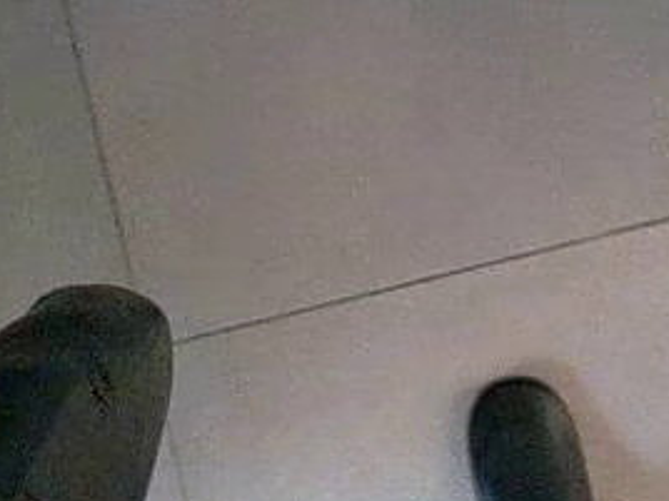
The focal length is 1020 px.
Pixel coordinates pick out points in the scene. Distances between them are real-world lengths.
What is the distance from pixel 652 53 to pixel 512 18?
89 mm

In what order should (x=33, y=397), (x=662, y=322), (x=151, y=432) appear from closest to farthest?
(x=33, y=397), (x=151, y=432), (x=662, y=322)

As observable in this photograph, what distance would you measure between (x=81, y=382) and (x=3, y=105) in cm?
63.2

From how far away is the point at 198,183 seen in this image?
655 millimetres

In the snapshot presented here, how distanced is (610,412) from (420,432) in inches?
4.67

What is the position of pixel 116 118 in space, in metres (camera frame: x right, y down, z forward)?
(-0.138, -0.084, 0.664)

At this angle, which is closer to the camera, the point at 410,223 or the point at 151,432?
the point at 151,432

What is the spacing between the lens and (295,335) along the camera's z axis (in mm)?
645

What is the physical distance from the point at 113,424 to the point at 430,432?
22.06 inches

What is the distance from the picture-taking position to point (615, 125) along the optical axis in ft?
2.031

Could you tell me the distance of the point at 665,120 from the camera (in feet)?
2.017

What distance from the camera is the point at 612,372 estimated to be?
617 mm

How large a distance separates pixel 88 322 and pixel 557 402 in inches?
21.61

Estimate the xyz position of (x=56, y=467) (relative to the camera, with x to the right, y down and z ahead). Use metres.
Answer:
(-0.020, 0.016, 0.074)

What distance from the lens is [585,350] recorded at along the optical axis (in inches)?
24.39

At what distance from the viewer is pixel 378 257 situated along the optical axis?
0.638 metres

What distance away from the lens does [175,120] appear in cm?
65.8

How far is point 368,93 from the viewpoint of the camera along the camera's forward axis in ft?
2.102

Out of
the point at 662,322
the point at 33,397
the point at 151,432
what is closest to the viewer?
the point at 33,397

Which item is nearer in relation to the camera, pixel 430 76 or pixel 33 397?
pixel 33 397

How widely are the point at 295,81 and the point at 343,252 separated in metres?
0.113

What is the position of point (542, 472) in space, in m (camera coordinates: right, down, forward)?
(0.121, 0.129, 0.579)
